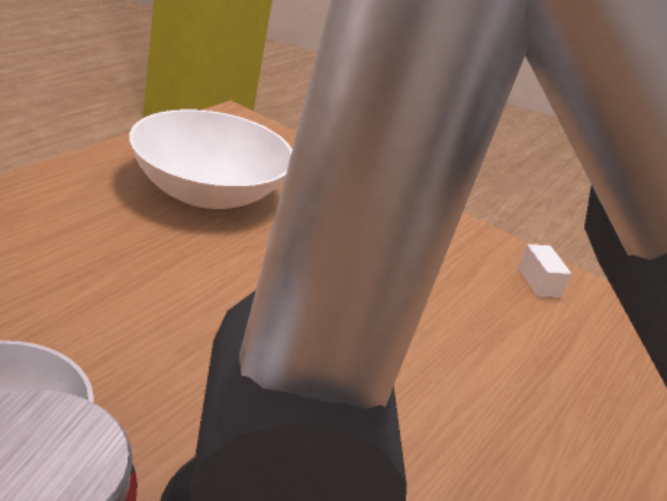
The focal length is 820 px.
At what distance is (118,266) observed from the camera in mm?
655

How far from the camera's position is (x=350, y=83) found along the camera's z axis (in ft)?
0.916

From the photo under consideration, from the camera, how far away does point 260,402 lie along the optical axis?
13.53 inches

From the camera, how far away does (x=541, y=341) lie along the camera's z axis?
0.692 metres

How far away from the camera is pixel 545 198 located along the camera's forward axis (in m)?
2.867

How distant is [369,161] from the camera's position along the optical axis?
11.27 inches

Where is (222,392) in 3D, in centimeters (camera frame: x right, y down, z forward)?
(-5.0, 6.4, 36.6)

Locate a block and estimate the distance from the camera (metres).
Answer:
(544,270), 0.742 metres

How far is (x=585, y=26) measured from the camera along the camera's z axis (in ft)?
0.841

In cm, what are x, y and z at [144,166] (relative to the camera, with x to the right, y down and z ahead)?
(-16.7, -7.4, 72.2)

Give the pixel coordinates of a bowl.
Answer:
(209, 157)

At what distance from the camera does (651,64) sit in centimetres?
25.6
